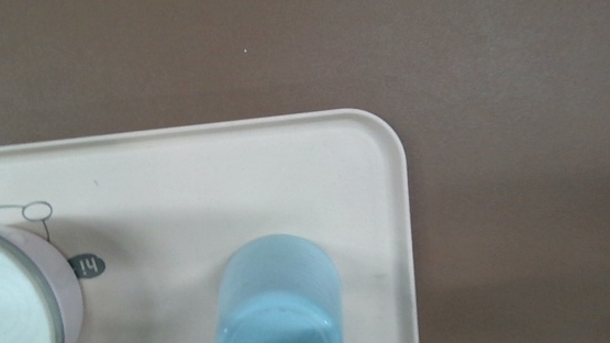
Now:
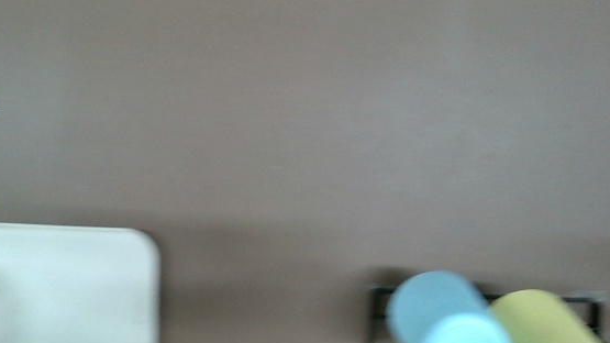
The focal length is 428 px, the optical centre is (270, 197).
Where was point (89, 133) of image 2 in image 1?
out of view
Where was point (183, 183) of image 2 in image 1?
[436, 16]
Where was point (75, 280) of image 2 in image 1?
[258, 223]
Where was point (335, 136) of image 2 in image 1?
out of view
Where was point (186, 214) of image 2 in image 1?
[447, 74]
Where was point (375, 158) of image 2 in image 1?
out of view
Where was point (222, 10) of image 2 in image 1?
out of view
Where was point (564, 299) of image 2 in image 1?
out of view
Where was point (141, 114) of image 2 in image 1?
out of view
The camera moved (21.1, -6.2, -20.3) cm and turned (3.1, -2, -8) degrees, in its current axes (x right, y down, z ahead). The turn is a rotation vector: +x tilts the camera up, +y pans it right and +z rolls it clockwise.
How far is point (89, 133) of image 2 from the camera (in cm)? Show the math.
Match in image 1: out of view, so can't triangulate
Depth ~ 45.5 cm
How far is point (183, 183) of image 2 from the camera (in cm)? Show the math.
Match in image 1: (436, 16)
Lens distortion: small
With the camera's turn undone = (436, 16) rotated by (-3.1, 2, 8) degrees = (472, 66)
Parallax in x = 472 - 183 = 289 px
Pixels from centre = 472 - 270 = 202 px
Depth = (focal length * move right - pixels from centre * move ahead) / parallax = (428 * 21.1 - 202 * (-20.3)) / 289 = (9030.8 - (-4100.6)) / 289 = 13131.4 / 289 = 45.4 cm
